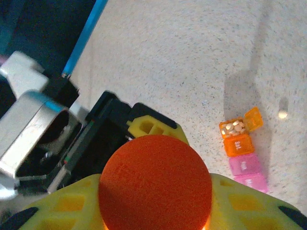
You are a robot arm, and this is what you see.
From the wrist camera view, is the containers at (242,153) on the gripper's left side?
No
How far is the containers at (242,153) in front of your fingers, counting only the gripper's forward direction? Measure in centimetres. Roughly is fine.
16
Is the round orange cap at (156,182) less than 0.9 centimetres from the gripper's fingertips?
No
